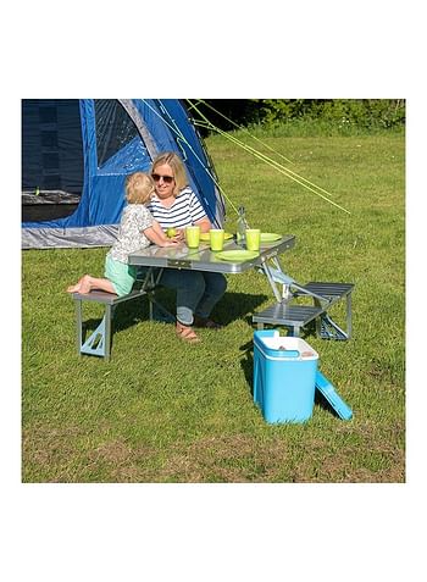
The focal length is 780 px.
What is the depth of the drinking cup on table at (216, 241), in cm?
432.8
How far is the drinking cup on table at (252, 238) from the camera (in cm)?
428.5
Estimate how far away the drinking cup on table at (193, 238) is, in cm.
440.6
